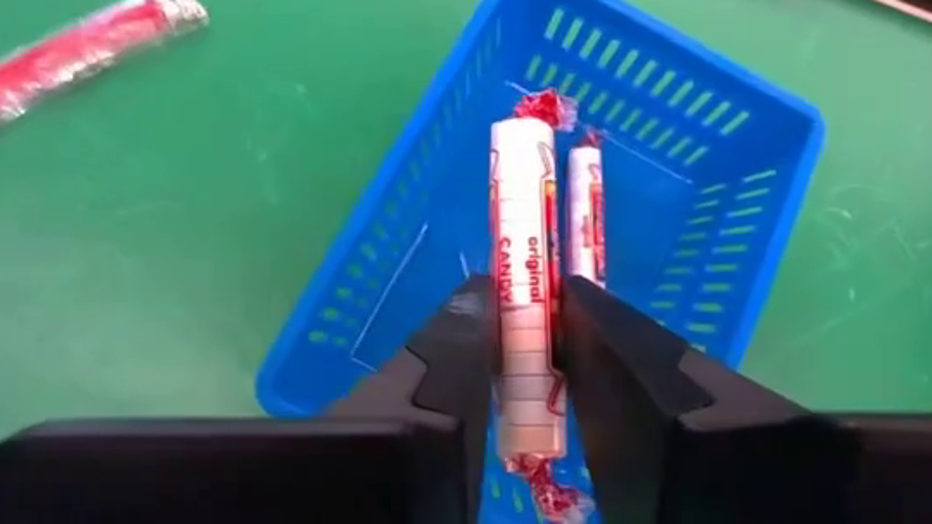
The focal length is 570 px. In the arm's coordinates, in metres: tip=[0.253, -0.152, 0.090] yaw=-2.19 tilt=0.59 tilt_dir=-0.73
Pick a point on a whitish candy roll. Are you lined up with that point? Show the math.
Whitish candy roll: at (519, 275)
Spot straight below the gripper: (540, 309)
Gap right in the image ~ -0.005 m
Gap up in the image ~ 0.005 m
Image right, in the arm's axes = (cos(yaw), sin(yaw)) = (cos(-2.19), sin(-2.19)) = (-0.580, -0.814)
Image up, in the arm's axes = (-sin(yaw), cos(yaw)) = (0.814, -0.580)
Move = gap right * image right + gap up * image up = -0.005 * (-0.580, -0.814) + 0.005 * (0.814, -0.580) = (0.007, 0.001) m
Target = tip + move = (0.253, -0.152) + (0.007, 0.001) = (0.260, -0.151) m
Length of the move = sqrt(0.007**2 + 0.001**2) = 0.007 m
Lined up (within 0.02 m)? 0.007 < 0.02, so yes
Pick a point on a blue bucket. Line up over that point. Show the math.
Blue bucket: at (419, 248)
Spot straight below the gripper: (540, 309)
Gap right in the image ~ -0.028 m
Gap up in the image ~ 0.028 m
Image right, in the arm's axes = (cos(yaw), sin(yaw)) = (cos(-2.19), sin(-2.19)) = (-0.580, -0.814)
Image up, in the arm's axes = (-sin(yaw), cos(yaw)) = (0.814, -0.580)
Move = gap right * image right + gap up * image up = -0.028 * (-0.580, -0.814) + 0.028 * (0.814, -0.580) = (0.039, 0.007) m
Target = tip + move = (0.253, -0.152) + (0.039, 0.007) = (0.292, -0.145) m
Length of the move = sqrt(0.039**2 + 0.007**2) = 0.040 m
Lined up before the move (within 0.02 m)? 0.040 >= 0.02, so no
